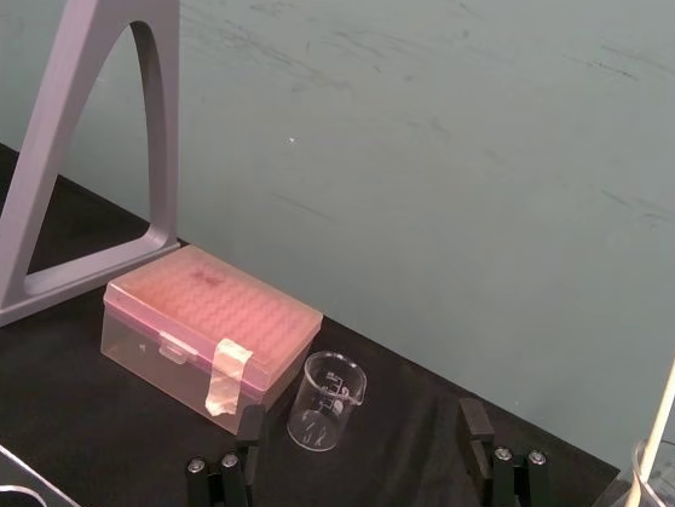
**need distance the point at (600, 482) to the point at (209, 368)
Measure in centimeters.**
29.7

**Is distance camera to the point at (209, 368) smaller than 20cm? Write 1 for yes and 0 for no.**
0

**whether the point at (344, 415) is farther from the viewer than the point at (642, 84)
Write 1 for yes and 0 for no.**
0

